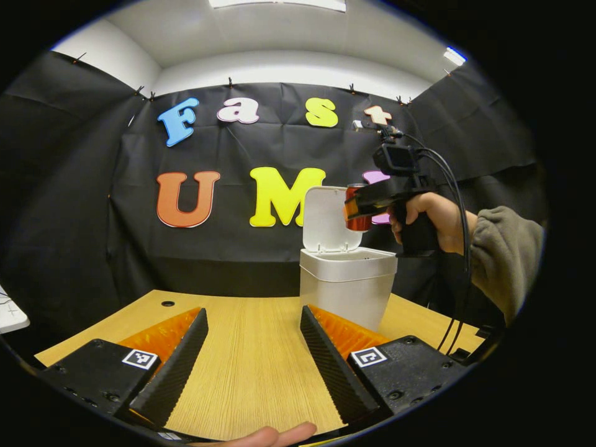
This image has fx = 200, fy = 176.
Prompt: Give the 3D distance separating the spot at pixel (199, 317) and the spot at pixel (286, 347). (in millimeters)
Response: 384

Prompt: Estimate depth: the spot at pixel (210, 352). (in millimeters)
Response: 323

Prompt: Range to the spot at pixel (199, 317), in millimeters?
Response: 113

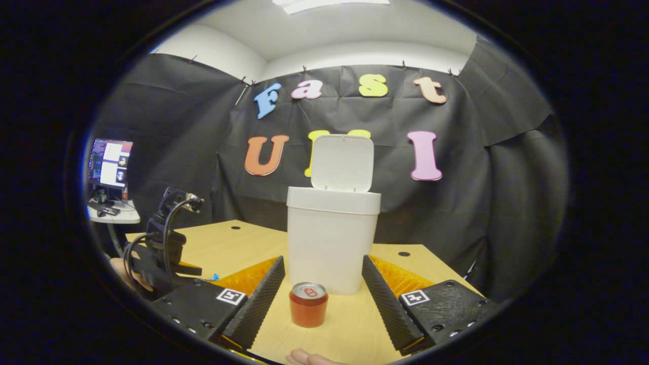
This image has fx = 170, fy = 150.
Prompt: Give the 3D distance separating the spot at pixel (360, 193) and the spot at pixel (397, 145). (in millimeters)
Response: 601

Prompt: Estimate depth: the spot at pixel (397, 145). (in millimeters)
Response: 746

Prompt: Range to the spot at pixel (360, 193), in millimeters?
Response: 293

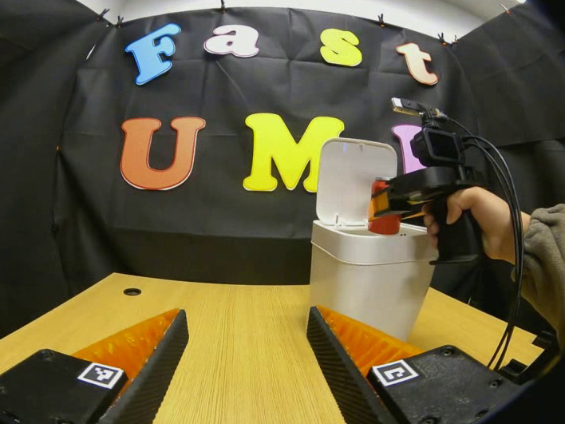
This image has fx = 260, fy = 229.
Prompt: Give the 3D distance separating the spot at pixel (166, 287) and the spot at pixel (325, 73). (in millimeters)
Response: 999

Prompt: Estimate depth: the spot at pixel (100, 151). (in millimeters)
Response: 658

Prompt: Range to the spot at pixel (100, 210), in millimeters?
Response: 661

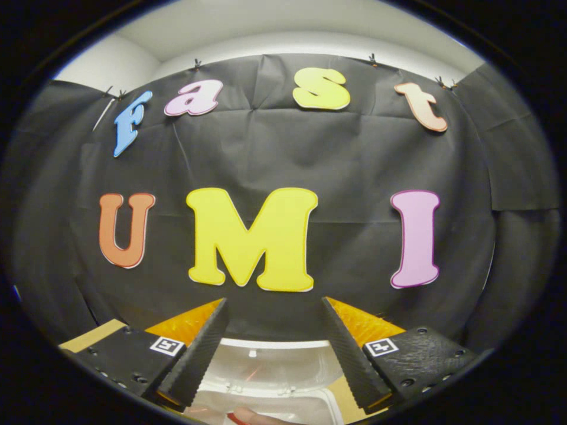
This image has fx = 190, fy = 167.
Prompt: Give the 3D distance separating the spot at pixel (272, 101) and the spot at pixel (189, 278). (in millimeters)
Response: 656

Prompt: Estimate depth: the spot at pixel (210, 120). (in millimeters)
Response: 505

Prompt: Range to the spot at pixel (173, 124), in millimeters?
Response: 506

